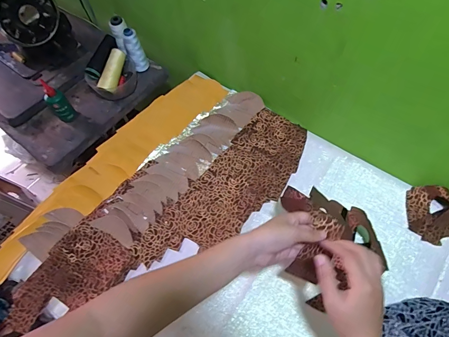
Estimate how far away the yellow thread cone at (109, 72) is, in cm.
74.4
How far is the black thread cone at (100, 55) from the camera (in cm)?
74.3
